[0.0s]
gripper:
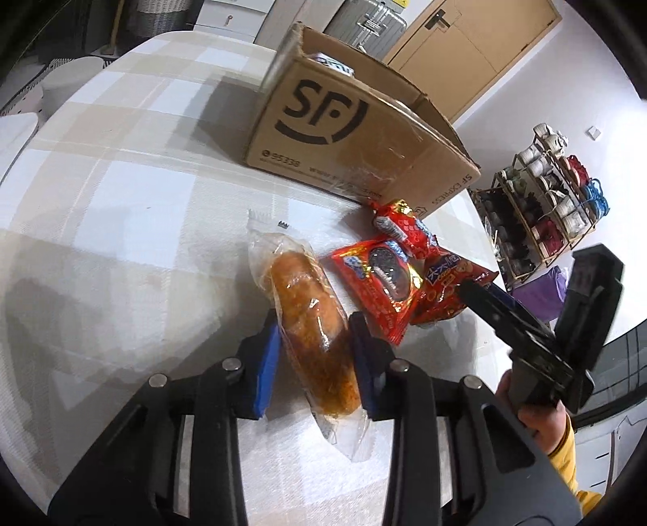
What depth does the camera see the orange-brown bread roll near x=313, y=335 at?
Roughly 10.5 cm
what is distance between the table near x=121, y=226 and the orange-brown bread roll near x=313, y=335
Roughly 11.9 cm
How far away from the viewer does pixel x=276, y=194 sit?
Roughly 17.7 cm
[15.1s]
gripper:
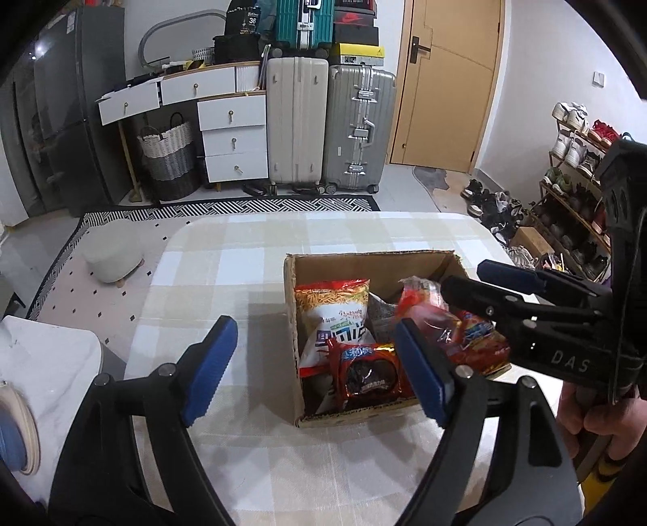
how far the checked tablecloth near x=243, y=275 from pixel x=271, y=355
Roughly 12.4 cm
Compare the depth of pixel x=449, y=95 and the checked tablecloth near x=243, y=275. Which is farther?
Pixel x=449, y=95
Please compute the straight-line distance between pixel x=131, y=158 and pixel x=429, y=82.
Roughly 220.9 cm
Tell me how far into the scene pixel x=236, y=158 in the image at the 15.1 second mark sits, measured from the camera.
Roughly 125.7 cm
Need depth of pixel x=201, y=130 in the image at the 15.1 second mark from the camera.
Roughly 109.3 cm
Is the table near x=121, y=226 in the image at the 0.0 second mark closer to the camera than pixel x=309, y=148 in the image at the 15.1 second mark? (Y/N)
Y
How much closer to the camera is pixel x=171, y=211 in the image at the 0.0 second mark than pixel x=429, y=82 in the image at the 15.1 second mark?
134.8 cm
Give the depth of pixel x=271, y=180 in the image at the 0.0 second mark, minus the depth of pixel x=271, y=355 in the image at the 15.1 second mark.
-5.8 cm
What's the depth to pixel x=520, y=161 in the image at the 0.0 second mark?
Roughly 143.7 cm
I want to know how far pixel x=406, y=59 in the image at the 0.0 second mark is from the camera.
Roughly 143.7 cm
